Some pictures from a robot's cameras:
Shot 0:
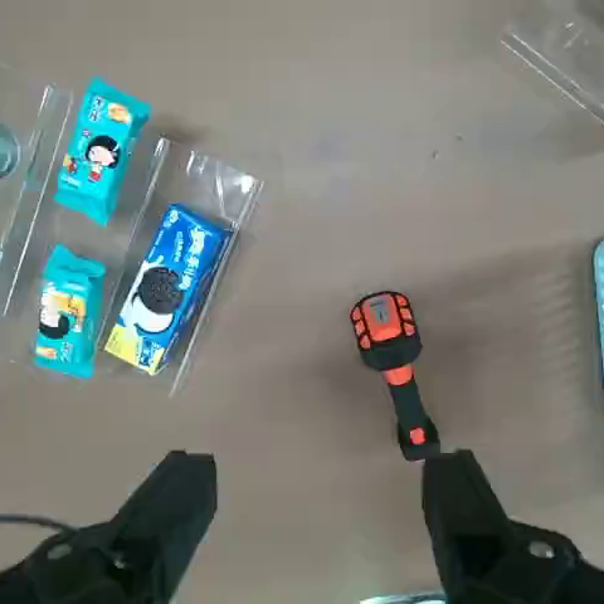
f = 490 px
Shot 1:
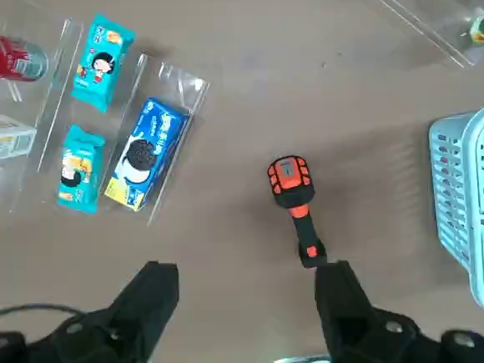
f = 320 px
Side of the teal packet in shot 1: left.
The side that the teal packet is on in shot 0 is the left.
